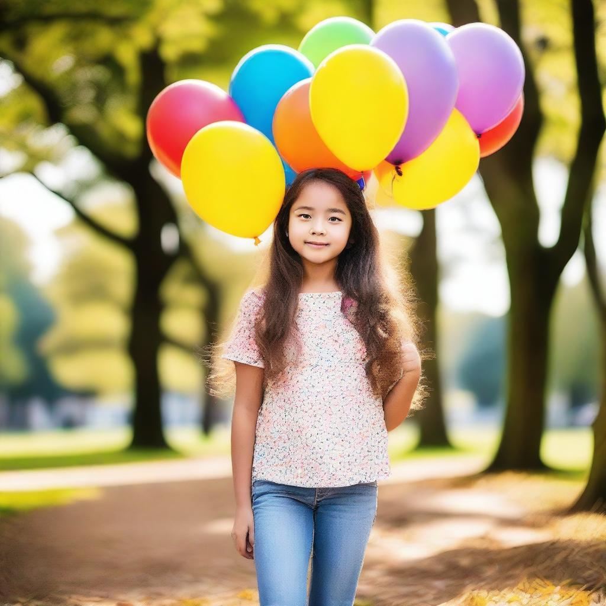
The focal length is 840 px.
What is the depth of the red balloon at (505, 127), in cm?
378.5
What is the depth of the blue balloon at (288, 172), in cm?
337.1
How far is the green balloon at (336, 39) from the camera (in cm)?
360.9
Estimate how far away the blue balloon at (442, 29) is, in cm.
370.9
